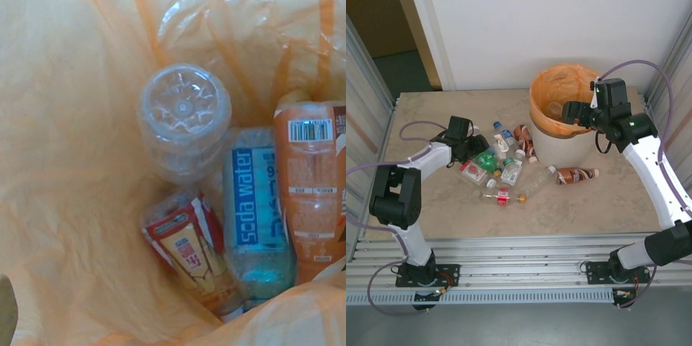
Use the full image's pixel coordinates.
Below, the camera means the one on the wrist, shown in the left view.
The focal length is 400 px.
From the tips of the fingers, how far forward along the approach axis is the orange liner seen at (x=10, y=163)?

5.0 in.

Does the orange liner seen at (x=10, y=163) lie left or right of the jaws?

Left.

